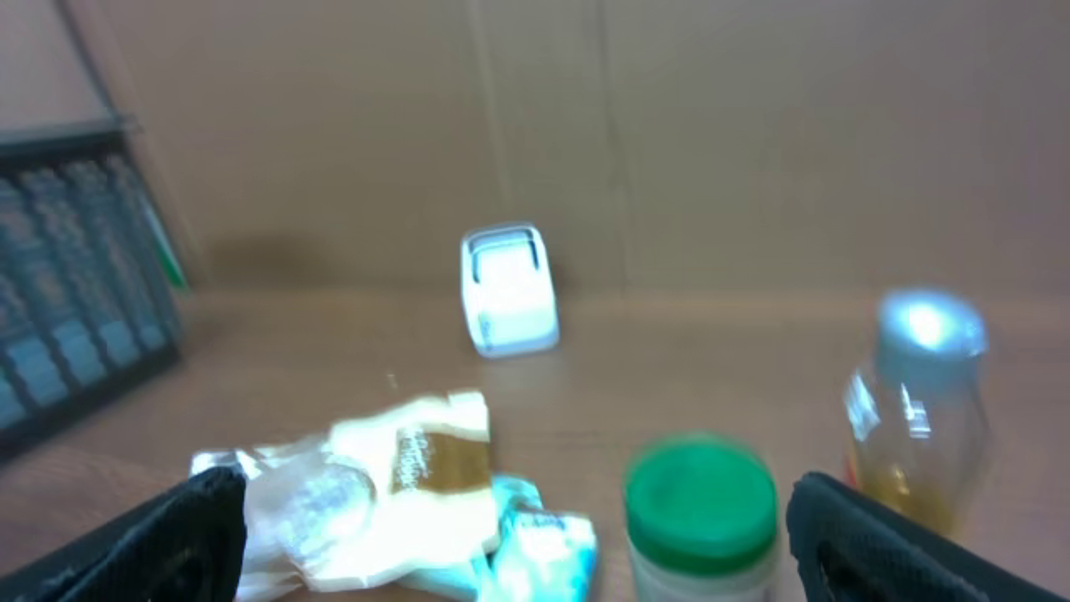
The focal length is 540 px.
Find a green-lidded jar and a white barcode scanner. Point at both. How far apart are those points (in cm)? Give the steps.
Green-lidded jar: at (699, 490), depth ~ 23.4 cm
White barcode scanner: at (507, 285), depth ~ 54.9 cm
Gap in the image plane ~ 13.7 cm
Depth gap = 54.9 - 23.4 = 31.5 cm
Total distance = sqrt(gap in the image plane**2 + depth gap**2) = sqrt(13.7**2 + 31.5**2) = 34.4 cm
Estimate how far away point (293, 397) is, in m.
0.536
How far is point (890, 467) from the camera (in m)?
0.196
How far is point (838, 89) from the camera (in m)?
0.485
